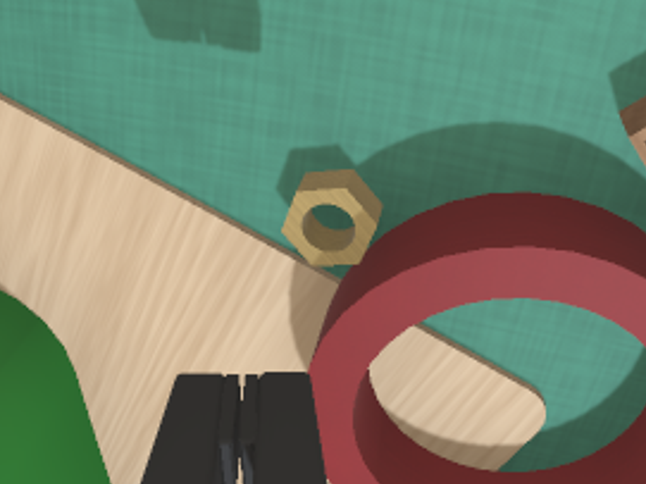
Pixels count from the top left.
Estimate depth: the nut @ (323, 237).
Approximately 18.3cm.
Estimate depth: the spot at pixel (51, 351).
Approximately 21.5cm.
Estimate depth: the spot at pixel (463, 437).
Approximately 20.9cm.
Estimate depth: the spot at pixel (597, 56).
Approximately 15.3cm.
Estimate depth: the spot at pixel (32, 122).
Approximately 18.4cm.
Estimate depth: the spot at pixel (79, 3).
Approximately 16.9cm.
